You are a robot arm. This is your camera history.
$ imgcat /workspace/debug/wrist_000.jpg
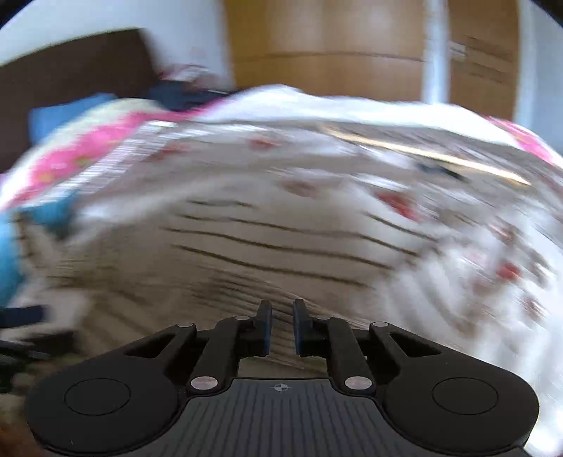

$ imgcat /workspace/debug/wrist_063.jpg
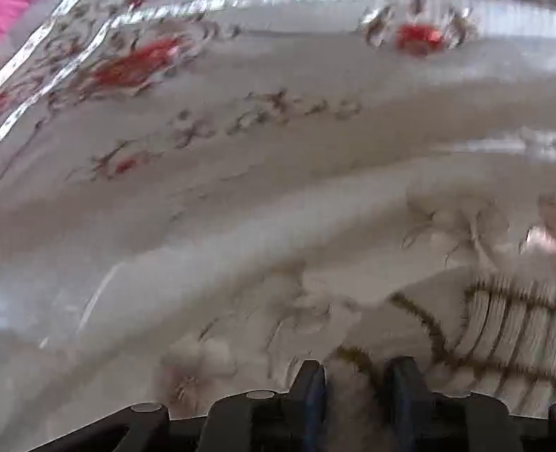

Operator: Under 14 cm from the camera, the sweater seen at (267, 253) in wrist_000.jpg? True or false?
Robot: false
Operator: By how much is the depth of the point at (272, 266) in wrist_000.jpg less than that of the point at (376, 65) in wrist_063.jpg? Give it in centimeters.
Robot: 14.8 cm
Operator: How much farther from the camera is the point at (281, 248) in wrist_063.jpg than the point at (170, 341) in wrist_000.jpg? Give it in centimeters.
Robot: 16.8 cm
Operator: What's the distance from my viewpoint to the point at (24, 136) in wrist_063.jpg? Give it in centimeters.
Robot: 42.5 cm
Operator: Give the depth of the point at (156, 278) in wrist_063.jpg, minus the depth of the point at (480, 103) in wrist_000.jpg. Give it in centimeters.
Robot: -147.7 cm
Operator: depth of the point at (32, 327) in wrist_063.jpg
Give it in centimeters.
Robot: 24.5 cm
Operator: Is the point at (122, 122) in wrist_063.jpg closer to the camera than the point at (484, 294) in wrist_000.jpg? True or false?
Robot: false
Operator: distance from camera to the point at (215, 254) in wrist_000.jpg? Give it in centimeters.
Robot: 26.6 cm
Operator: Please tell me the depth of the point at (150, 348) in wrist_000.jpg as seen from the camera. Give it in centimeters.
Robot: 7.0 cm
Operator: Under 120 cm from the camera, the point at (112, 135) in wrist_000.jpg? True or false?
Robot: true
